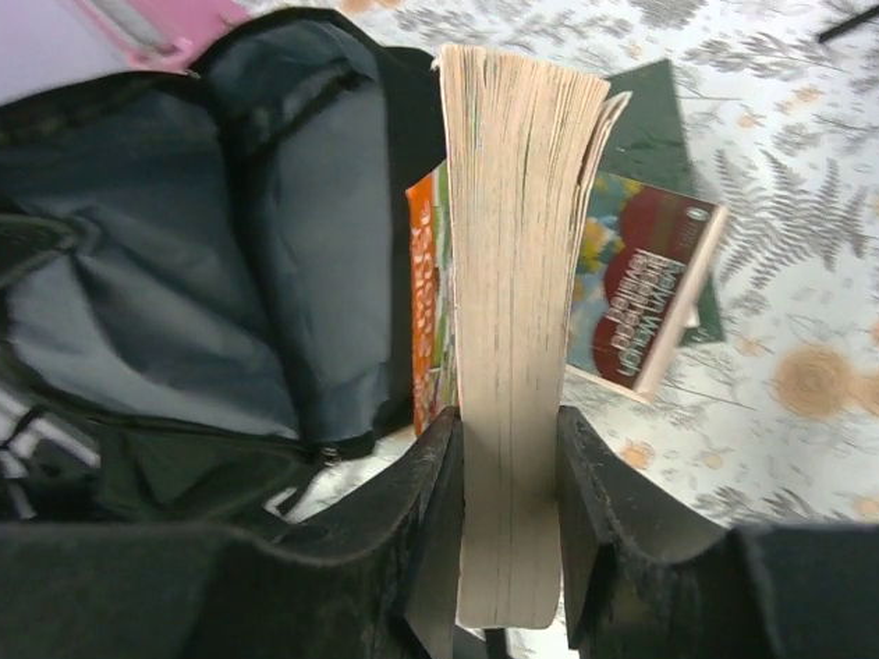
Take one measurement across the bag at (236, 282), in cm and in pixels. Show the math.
Real size ≈ 28.6 cm
Edges: (165, 72), (305, 483)
Size in the image = √((305 - 165)² + (483 - 72)²) = 434 px
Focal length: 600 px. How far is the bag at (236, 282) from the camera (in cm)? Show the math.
Depth = focal length × real size / size in the image = 600 × 28.6 / 434 = 39.5 cm
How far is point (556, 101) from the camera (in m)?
0.12
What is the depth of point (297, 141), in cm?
47.3
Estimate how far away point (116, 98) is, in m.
0.38
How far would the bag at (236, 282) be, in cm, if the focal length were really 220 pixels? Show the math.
Depth = focal length × real size / size in the image = 220 × 28.6 / 434 = 14.5 cm
